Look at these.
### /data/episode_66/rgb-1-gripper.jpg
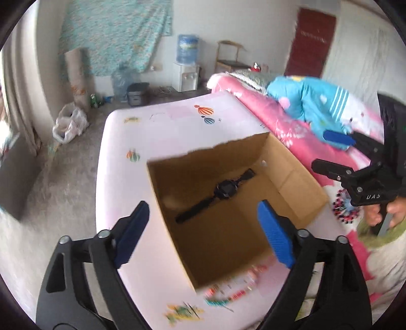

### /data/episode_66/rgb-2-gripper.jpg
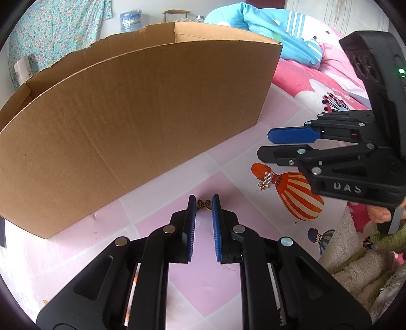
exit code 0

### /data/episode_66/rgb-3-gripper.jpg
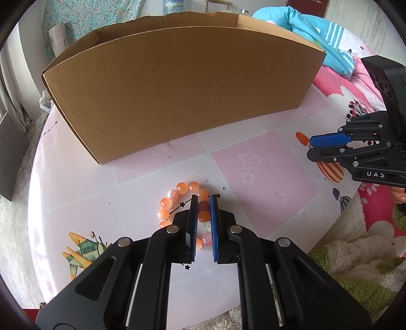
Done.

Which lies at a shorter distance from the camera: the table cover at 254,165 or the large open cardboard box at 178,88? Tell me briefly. The large open cardboard box is in front.
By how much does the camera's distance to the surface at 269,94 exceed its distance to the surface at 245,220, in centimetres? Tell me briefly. 3.6cm.
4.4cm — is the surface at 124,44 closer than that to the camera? No
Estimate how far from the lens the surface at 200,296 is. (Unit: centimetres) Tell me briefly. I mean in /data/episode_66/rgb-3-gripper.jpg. 8.7cm, roughly.
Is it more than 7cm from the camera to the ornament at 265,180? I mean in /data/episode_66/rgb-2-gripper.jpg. Yes
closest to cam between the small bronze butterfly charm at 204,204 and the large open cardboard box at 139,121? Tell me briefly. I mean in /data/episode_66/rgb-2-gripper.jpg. The closer one is the large open cardboard box.
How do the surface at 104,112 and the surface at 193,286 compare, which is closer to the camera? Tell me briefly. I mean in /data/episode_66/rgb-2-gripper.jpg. the surface at 104,112
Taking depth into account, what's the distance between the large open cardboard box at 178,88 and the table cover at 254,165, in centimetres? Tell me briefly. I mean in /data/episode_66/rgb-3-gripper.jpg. Estimated: 10.1cm.
